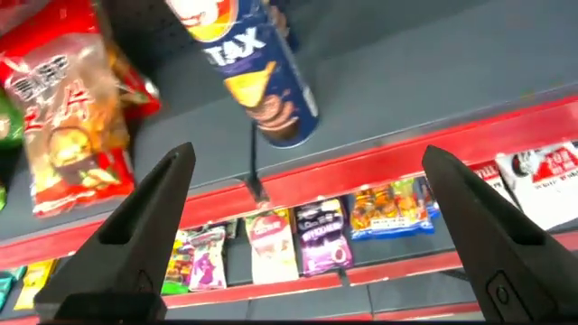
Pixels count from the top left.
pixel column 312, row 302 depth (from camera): 98.5 centimetres
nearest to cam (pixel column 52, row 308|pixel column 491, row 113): pixel column 52, row 308
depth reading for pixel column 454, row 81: 27.5 centimetres
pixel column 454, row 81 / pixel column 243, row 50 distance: 19.7 centimetres
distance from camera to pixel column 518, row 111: 24.2 centimetres
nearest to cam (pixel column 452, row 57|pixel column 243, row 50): pixel column 243, row 50
